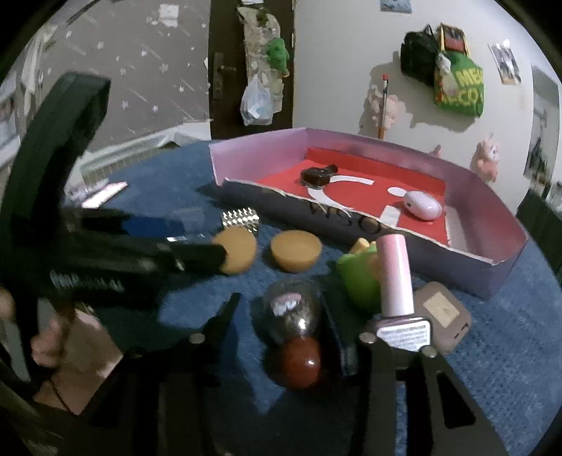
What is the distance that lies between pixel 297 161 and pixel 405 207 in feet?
0.679

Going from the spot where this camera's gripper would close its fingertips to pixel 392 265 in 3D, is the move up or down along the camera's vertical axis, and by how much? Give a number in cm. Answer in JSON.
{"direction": "up", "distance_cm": 2.5}

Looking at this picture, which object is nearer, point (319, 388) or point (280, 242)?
point (319, 388)

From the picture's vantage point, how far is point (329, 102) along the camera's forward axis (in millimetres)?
1245

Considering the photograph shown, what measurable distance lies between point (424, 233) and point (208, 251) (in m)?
0.213

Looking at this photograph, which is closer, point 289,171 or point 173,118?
point 289,171

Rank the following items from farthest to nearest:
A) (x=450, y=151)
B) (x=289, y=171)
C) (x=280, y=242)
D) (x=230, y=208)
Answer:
1. (x=450, y=151)
2. (x=289, y=171)
3. (x=230, y=208)
4. (x=280, y=242)

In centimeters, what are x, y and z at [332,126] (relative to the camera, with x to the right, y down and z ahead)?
(35.9, -83.5, 134.0)

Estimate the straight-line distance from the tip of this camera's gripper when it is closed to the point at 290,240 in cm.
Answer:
5.2

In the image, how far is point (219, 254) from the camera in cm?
13.6

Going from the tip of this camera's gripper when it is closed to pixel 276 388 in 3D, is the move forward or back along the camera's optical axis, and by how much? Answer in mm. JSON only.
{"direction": "back", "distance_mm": 39}

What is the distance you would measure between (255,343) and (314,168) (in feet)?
0.830

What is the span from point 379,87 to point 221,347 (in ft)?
5.005

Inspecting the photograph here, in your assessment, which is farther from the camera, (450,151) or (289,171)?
(450,151)

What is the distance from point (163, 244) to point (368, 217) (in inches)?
5.26

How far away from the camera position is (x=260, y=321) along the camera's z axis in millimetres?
124

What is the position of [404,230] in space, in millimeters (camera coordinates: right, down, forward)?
(87, -9, 134)

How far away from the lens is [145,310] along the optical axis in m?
0.122

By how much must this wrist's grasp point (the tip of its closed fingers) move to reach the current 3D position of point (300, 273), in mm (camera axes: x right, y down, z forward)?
(13, -14, 27)

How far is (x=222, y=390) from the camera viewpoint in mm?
87

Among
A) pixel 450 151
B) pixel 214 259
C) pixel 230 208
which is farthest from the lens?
pixel 450 151

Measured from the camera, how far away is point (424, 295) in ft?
0.369

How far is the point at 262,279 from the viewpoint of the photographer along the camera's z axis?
0.496 feet

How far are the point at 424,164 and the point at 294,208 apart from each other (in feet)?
0.834

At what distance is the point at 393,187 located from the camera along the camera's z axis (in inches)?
11.67

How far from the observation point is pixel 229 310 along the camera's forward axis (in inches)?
3.78

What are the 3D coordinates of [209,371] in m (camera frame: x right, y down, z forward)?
(-0.025, 0.043, 0.061)
